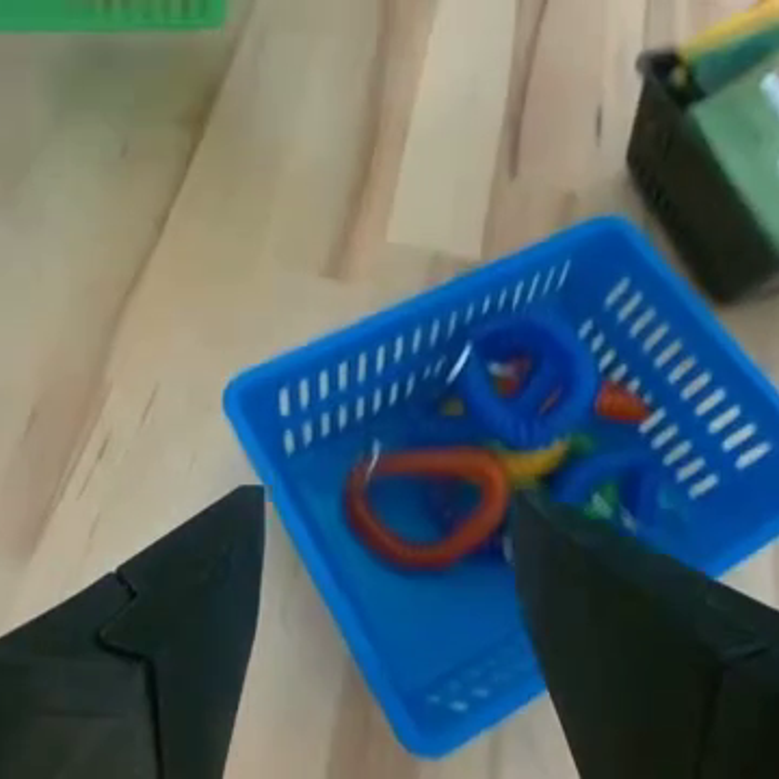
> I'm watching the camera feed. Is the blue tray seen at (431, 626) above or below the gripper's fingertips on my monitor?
below
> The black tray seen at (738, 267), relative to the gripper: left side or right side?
right
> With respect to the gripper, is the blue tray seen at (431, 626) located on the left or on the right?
right
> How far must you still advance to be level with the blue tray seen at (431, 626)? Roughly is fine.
approximately 9 cm
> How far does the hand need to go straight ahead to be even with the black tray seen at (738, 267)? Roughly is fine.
approximately 18 cm
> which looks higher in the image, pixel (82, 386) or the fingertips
pixel (82, 386)
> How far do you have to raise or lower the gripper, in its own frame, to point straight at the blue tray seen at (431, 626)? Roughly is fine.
10 cm down
